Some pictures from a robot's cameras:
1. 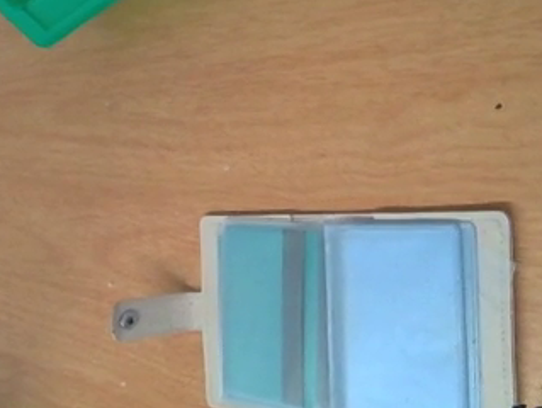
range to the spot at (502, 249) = 273mm
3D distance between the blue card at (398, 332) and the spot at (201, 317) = 115mm
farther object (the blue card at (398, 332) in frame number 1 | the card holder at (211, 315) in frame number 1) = The card holder
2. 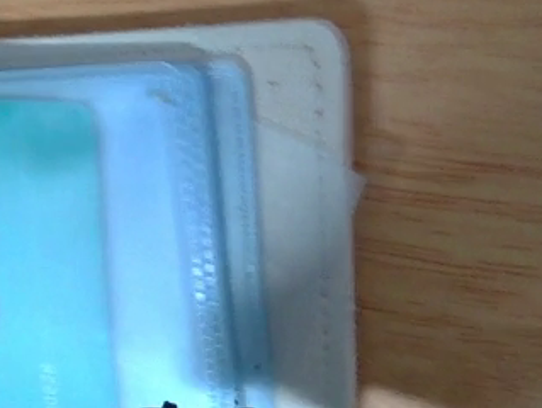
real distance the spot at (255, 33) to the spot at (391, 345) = 50mm
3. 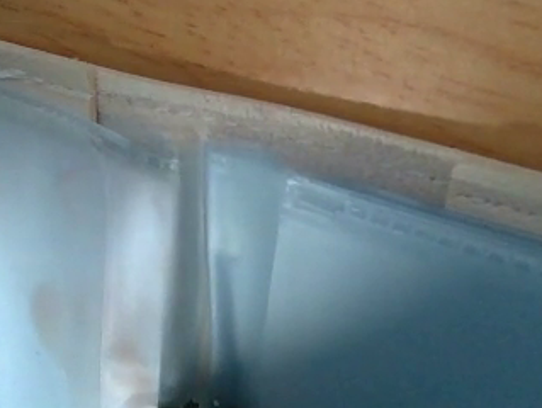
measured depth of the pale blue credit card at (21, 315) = 103mm
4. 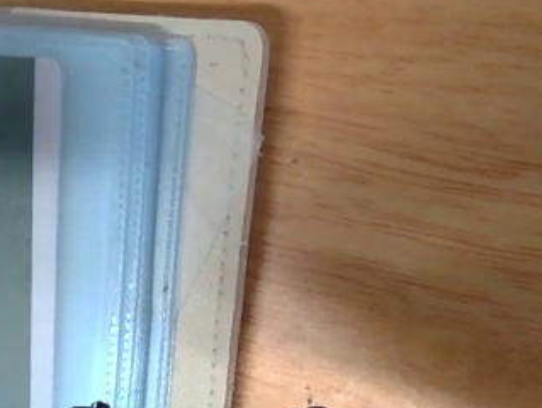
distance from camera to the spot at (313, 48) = 120mm
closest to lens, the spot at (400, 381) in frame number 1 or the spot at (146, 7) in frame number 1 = The spot at (400, 381) in frame number 1
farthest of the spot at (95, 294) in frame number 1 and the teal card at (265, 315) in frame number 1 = The spot at (95, 294) in frame number 1
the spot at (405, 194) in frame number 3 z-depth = 69mm
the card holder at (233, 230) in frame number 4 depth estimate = 126mm
